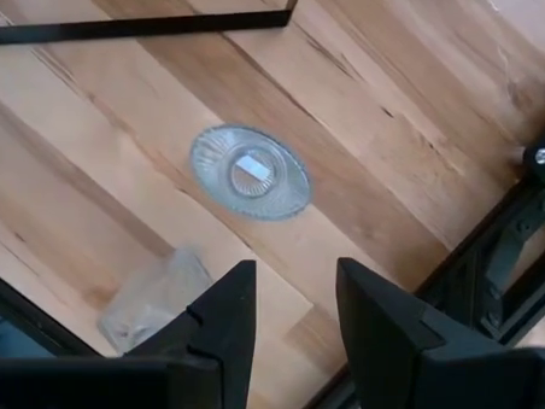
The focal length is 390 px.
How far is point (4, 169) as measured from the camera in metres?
0.255

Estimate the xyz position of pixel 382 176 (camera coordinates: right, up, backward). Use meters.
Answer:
(0.078, 0.020, -0.280)

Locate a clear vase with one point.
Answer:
[252,171]

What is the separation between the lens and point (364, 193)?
11.04 inches

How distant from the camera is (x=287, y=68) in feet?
0.863

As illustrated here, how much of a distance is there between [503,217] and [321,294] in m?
0.137

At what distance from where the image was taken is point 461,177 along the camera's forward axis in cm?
28.4

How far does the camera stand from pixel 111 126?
0.258 m

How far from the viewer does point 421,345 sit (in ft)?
0.202

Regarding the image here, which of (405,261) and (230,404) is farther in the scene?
(405,261)

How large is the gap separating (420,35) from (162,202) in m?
0.209

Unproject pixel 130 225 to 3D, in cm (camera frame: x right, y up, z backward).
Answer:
(-9.8, -1.4, -26.8)

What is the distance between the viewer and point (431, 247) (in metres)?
0.290

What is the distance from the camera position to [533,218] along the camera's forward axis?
0.266 metres

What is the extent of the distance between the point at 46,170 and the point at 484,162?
0.305m

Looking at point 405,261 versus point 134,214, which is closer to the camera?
point 134,214

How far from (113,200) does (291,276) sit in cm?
13.5

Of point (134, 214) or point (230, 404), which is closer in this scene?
point (230, 404)
